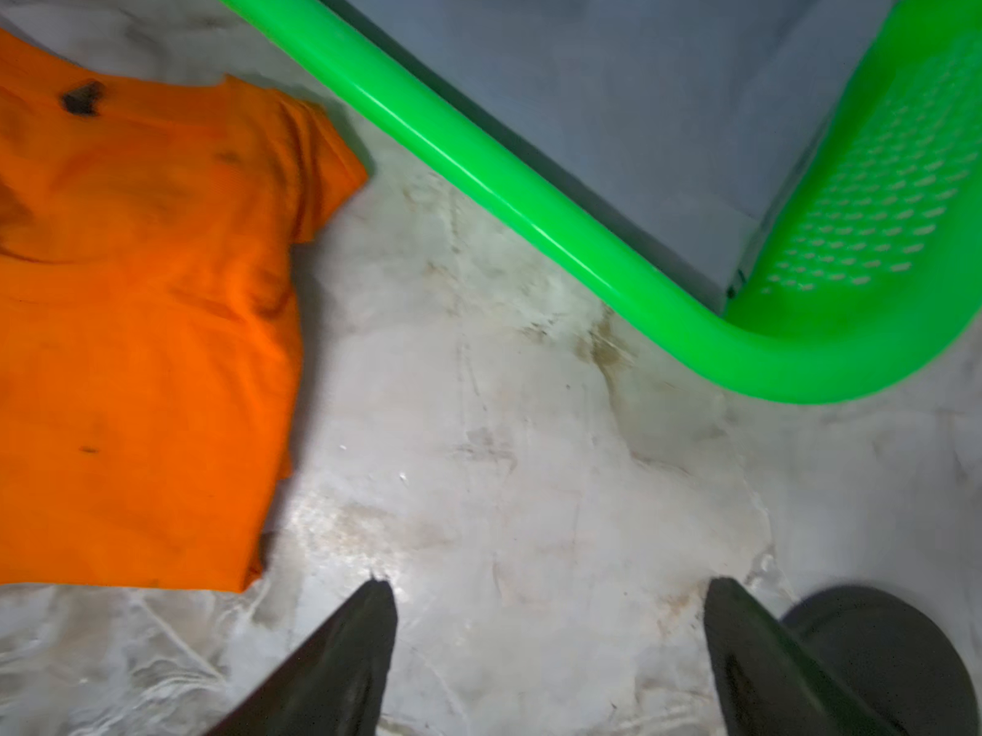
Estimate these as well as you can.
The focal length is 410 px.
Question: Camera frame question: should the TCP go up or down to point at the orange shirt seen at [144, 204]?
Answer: up

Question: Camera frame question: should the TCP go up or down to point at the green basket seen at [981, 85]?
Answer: up

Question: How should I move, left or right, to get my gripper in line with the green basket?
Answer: right

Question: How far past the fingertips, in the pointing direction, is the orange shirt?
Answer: 13.2 cm

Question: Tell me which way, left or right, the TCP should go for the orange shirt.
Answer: left

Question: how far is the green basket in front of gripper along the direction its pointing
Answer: 12.3 cm

